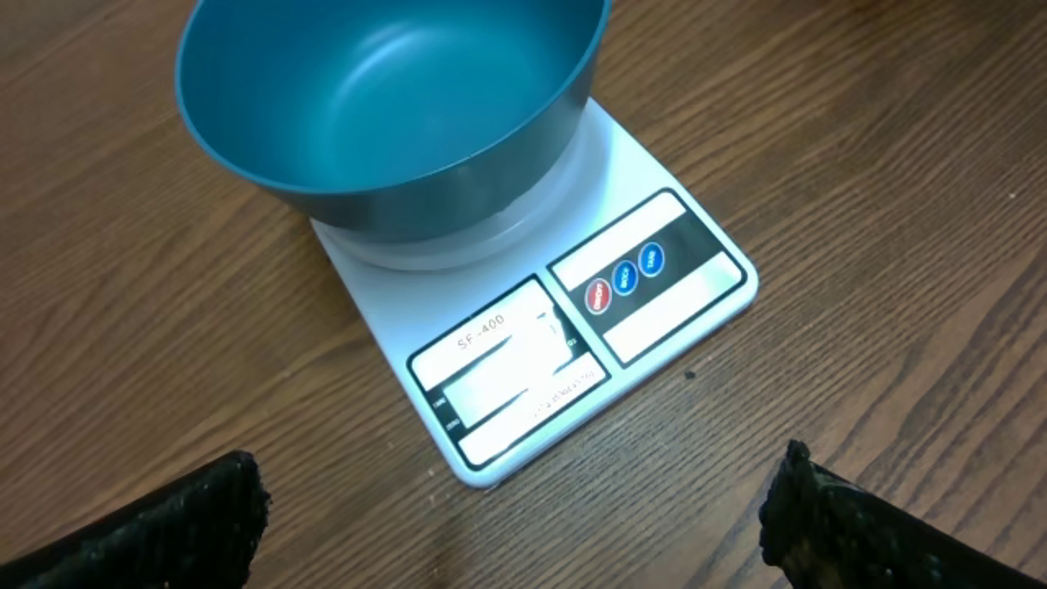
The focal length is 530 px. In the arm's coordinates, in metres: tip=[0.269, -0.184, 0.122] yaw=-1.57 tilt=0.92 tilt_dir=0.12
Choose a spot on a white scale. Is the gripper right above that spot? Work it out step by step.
White scale: at (529, 311)
Where the gripper would land: (569, 523)
Offset right in the image ~ -0.014 m
Offset up in the image ~ 0.083 m
Image right, in the arm's axes = (cos(yaw), sin(yaw)) = (cos(-1.57), sin(-1.57)) = (0.001, -1.000)
Image up, in the arm's axes = (-sin(yaw), cos(yaw)) = (1.000, 0.001)
Move = offset right * image right + offset up * image up = -0.014 * (0.001, -1.000) + 0.083 * (1.000, 0.001) = (0.083, 0.014) m
Goal = tip + move = (0.269, -0.184) + (0.083, 0.014) = (0.352, -0.170) m
Distance to move = sqrt(0.083**2 + 0.014**2) = 0.084 m
Lined up (within 0.02 m)? 0.084 >= 0.02, so no
